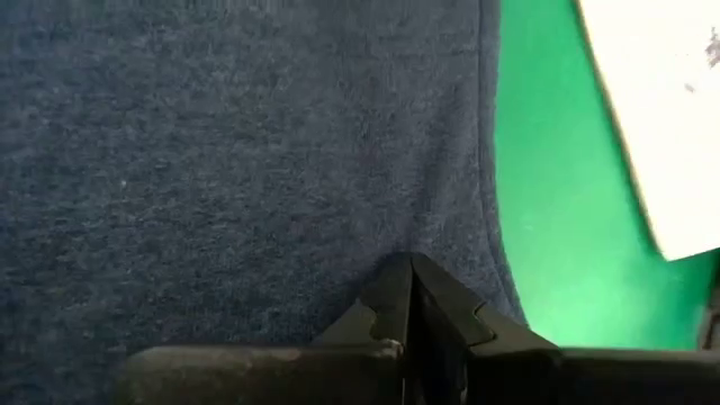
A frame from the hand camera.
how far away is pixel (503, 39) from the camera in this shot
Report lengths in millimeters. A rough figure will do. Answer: 206 millimeters.
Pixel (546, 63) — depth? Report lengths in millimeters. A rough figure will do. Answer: 214 millimeters.
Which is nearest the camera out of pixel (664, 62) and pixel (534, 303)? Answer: Pixel (534, 303).
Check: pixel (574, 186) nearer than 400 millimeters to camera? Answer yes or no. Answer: Yes.
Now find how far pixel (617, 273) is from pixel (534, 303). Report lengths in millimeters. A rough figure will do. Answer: 61 millimeters.
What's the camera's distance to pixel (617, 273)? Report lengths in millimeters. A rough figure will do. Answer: 200 millimeters.
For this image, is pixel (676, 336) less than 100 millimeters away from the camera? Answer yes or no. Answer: No.
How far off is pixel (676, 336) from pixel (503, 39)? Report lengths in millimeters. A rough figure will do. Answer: 197 millimeters.
